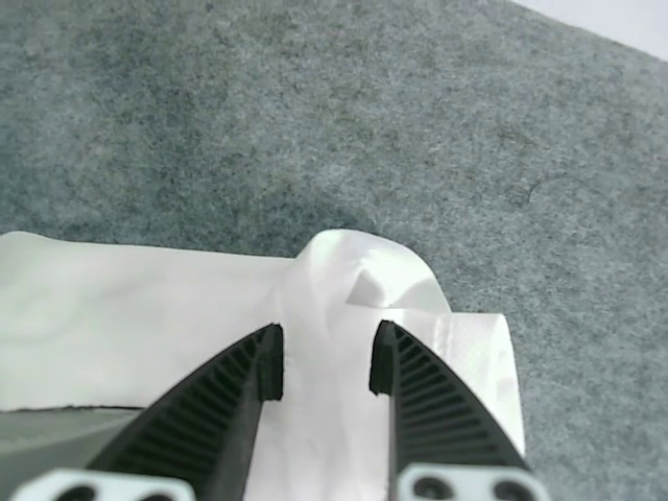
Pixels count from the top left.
### Which of these is closer to the viewer: pixel (409, 228) or pixel (467, 476)?
pixel (467, 476)

### Let me know the depth of pixel (642, 279).
about 17.4 cm

### Tell me the distance between pixel (29, 111) and pixel (50, 163).
about 2.6 cm

### What is the distance between the camera and pixel (481, 165)?
about 18.5 cm

